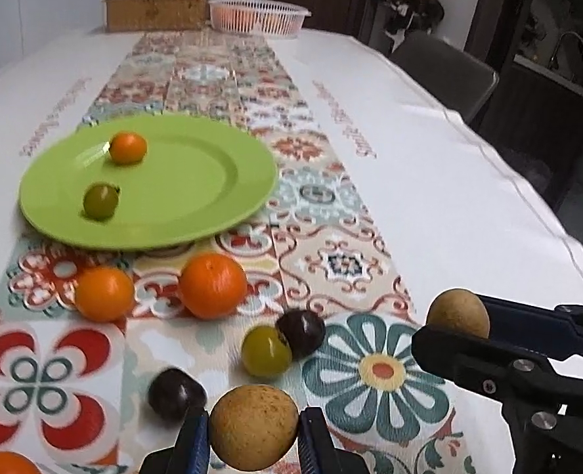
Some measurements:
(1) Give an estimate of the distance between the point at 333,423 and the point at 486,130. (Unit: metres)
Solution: 2.142 metres
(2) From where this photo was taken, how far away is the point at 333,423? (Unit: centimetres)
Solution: 19.5 centimetres
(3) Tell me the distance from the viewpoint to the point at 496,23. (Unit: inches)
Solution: 62.1 inches
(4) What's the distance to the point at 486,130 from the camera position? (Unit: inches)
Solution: 76.5 inches
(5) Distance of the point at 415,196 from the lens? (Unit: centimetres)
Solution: 40.1 centimetres
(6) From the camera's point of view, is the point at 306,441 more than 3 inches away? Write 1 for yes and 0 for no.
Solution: 1
